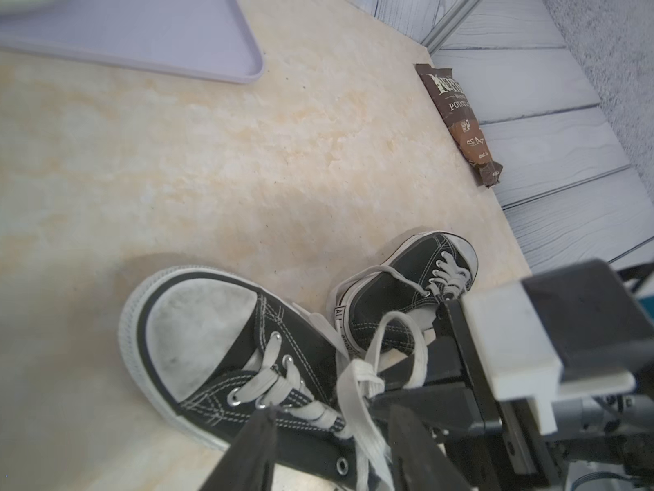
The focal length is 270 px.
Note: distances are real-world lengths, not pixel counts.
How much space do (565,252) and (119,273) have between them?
0.788 m

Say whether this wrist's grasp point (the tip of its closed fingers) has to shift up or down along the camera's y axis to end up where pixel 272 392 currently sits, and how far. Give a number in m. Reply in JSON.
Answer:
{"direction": "down", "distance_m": 0.022}

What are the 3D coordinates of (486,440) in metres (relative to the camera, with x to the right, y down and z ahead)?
(0.086, 0.099, 0.145)

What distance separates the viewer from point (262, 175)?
248mm

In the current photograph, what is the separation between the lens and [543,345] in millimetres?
83

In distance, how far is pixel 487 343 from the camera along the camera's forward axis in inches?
3.60

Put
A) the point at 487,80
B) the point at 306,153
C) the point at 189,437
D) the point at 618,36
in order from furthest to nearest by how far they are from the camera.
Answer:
the point at 487,80 → the point at 618,36 → the point at 306,153 → the point at 189,437

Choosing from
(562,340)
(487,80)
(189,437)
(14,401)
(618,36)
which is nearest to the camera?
(562,340)

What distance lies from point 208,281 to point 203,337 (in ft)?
0.095

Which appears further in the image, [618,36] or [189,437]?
[618,36]

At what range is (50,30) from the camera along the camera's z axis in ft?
0.593

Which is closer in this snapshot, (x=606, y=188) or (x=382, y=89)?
(x=382, y=89)

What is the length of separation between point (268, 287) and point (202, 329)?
73 mm

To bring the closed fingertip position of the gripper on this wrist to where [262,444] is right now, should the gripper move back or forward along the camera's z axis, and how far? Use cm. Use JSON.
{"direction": "back", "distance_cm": 1.8}

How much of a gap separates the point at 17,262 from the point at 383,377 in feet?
0.658

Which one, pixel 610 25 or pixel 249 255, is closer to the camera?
pixel 249 255

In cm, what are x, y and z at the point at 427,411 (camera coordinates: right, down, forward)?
(5.3, 8.2, 14.1)

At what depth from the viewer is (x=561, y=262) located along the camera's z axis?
617 mm

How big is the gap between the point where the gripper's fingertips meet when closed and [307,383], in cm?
8.8

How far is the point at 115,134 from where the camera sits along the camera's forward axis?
185 mm

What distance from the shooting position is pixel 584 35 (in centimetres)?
55.2

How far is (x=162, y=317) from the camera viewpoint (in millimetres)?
136

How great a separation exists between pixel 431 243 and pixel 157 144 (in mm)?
281

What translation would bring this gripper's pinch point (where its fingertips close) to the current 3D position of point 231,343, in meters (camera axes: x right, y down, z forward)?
(-0.053, -0.003, 0.058)

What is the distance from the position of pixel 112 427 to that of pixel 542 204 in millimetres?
791

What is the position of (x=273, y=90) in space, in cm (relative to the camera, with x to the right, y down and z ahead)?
(-5.6, -15.3, 29.8)

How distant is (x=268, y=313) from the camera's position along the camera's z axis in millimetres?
174
